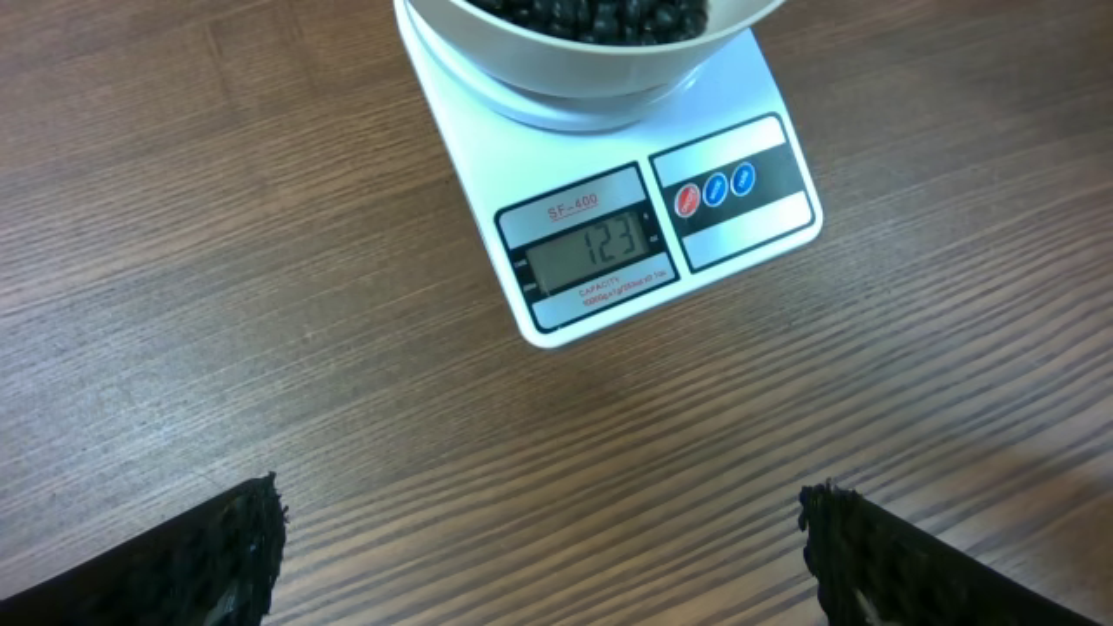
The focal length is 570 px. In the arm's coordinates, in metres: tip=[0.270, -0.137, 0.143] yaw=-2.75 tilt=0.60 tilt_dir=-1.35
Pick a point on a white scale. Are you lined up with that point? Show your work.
White scale: pixel (639, 192)
Where the gripper would land if it went straight down: (516, 438)
Error right in the picture: about 0.052 m
Error up in the picture: about 0.106 m
Picture right, in the arm's axes = (cos(yaw), sin(yaw)) = (cos(-2.75), sin(-2.75)) = (-0.924, -0.382)
Picture up, in the arm's axes = (-sin(yaw), cos(yaw)) = (0.382, -0.924)
Move = error right * picture right + error up * picture up = 0.052 * (-0.924, -0.382) + 0.106 * (0.382, -0.924) = (-0.008, -0.118) m
New position = tip + move = (0.270, -0.137) + (-0.008, -0.118) = (0.262, -0.255) m
Length of the move = sqrt((-0.008)^2 + (-0.118)^2) = 0.118 m
Lined up (within 0.02 m)? 0.118 >= 0.02, so no
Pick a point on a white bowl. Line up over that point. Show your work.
White bowl: pixel (550, 66)
Where the gripper would land if it went straight down: (516, 438)
Error right in the picture: about 0.006 m
Error up in the picture: about 0.121 m
Picture right, in the arm's axes = (cos(yaw), sin(yaw)) = (cos(-2.75), sin(-2.75)) = (-0.924, -0.382)
Picture up, in the arm's axes = (-sin(yaw), cos(yaw)) = (0.382, -0.924)
Move = error right * picture right + error up * picture up = 0.006 * (-0.924, -0.382) + 0.121 * (0.382, -0.924) = (0.041, -0.114) m
New position = tip + move = (0.270, -0.137) + (0.041, -0.114) = (0.311, -0.251) m
Length of the move = sqrt(0.041^2 + (-0.114)^2) = 0.121 m
Lined up before the move (within 0.02 m)? 0.121 >= 0.02, so no
